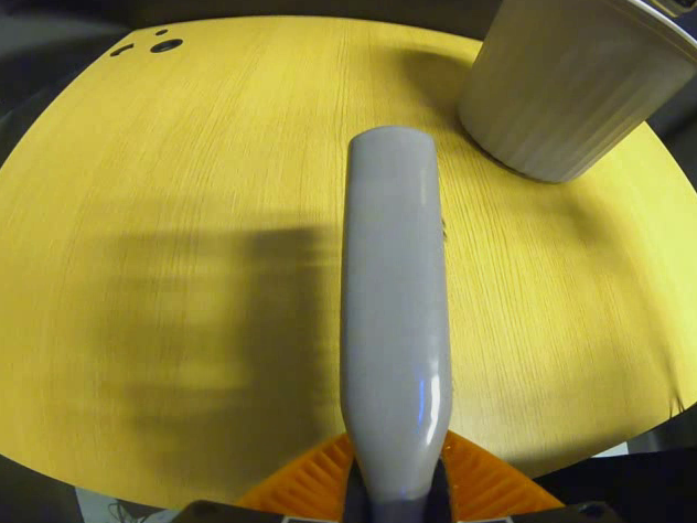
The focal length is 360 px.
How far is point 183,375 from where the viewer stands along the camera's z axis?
19.4 centimetres

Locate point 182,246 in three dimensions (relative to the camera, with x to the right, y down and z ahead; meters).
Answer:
(-0.121, -0.013, 0.236)

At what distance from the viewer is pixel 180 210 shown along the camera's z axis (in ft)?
0.822

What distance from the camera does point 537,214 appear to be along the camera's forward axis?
0.292m

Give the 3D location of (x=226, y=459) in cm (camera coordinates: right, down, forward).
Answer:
(-7.8, 13.2, 17.2)

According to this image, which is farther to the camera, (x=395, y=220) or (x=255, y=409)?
(x=255, y=409)

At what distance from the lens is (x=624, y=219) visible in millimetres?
312

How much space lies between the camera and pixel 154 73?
0.337 metres

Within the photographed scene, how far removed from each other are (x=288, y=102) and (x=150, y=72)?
0.722 feet

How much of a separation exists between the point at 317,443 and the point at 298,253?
5.54 inches

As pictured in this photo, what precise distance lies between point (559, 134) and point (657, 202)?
10.26 inches

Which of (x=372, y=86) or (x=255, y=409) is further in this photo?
(x=372, y=86)

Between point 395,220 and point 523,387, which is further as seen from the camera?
point 523,387

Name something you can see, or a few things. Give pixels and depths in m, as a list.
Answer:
- broom [395,294]: 0.108 m
- bin [571,84]: 0.203 m
- yellow table [159,256]: 0.231 m

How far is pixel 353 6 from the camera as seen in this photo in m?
0.414

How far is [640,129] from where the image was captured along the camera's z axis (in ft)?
1.459

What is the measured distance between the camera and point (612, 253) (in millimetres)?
284

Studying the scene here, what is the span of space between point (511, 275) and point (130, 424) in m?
0.304
